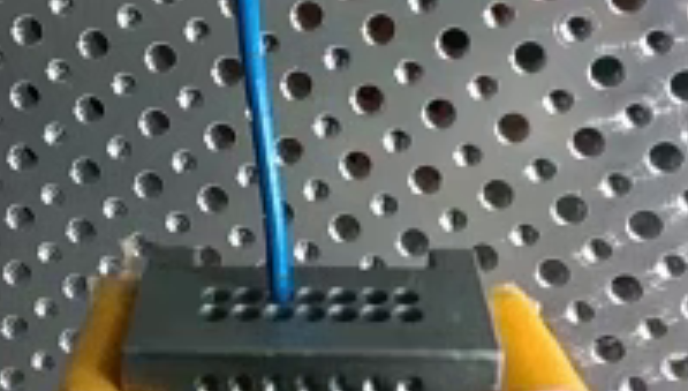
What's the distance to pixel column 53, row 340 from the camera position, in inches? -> approx. 13.2in
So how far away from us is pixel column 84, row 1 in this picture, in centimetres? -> approx. 28.9cm
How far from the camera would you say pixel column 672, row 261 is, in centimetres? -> approx. 29.5cm
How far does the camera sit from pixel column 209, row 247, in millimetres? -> approx. 313mm
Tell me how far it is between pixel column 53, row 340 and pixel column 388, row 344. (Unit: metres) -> approx. 0.248m
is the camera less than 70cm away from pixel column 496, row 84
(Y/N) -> Y
